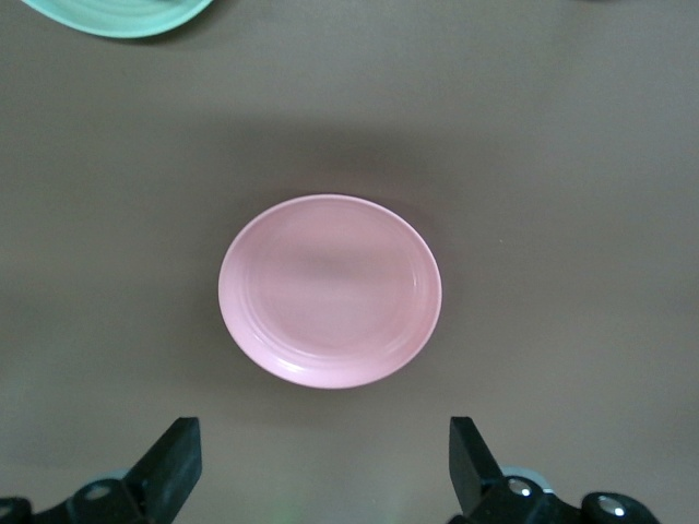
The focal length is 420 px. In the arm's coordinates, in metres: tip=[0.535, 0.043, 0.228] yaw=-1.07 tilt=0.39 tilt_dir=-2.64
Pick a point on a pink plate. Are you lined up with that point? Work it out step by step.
Pink plate: pixel (331, 286)
Going straight down, the gripper lands at: (338, 217)
Error right in the image ≈ -0.009 m
Error up in the image ≈ -0.069 m
Image right, in the arm's axes = (cos(yaw), sin(yaw)) = (cos(-1.07), sin(-1.07)) = (0.480, -0.877)
Image up, in the arm's axes = (-sin(yaw), cos(yaw)) = (0.877, 0.480)
Move = error right × image right + error up × image up = -0.009 × (0.480, -0.877) + (-0.069) × (0.877, 0.480) = (-0.065, -0.025) m
Target = tip + move = (0.535, 0.043) + (-0.065, -0.025) = (0.470, 0.018) m
Length of the move = √((-0.065)² + (-0.025)²) = 0.070 m
Lined up (within 0.02 m)? 0.070 ≥ 0.02, so no
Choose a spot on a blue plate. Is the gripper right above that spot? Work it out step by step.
Blue plate: pixel (115, 19)
Going straight down, the gripper lands at: (338, 217)
Error right in the image ≈ -0.148 m
Error up in the image ≈ 0.153 m
Image right, in the arm's axes = (cos(yaw), sin(yaw)) = (cos(-1.07), sin(-1.07)) = (0.480, -0.877)
Image up, in the arm's axes = (-sin(yaw), cos(yaw)) = (0.877, 0.480)
Move = error right × image right + error up × image up = -0.148 × (0.480, -0.877) + 0.153 × (0.877, 0.480) = (0.063, 0.203) m
Target = tip + move = (0.535, 0.043) + (0.063, 0.203) = (0.598, 0.246) m
Length of the move = √(0.063² + 0.203²) = 0.213 m
Lined up (within 0.02 m)? 0.213 ≥ 0.02, so no
